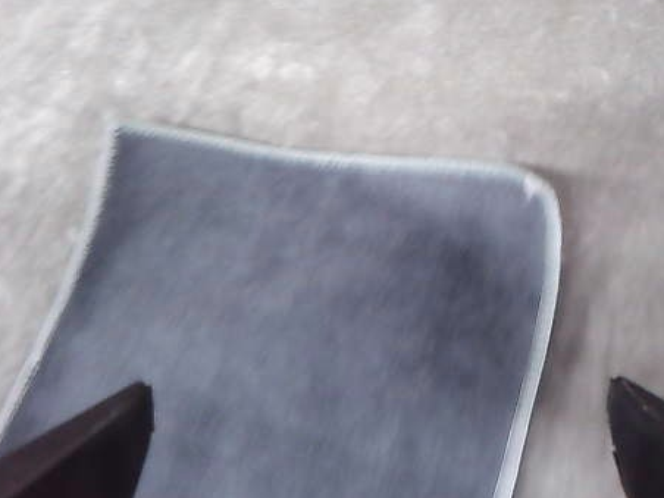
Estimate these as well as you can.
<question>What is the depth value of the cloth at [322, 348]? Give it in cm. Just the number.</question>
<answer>27.2</answer>
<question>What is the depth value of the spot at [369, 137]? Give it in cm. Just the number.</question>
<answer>29.9</answer>
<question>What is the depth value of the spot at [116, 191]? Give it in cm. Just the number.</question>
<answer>36.4</answer>
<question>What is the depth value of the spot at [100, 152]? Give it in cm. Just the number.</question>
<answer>39.6</answer>
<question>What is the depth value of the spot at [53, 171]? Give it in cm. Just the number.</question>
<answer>41.0</answer>
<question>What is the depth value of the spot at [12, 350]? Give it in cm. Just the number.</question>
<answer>36.6</answer>
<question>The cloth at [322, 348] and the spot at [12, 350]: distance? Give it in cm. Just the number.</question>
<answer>19.0</answer>
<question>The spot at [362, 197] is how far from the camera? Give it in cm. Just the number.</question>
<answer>28.9</answer>
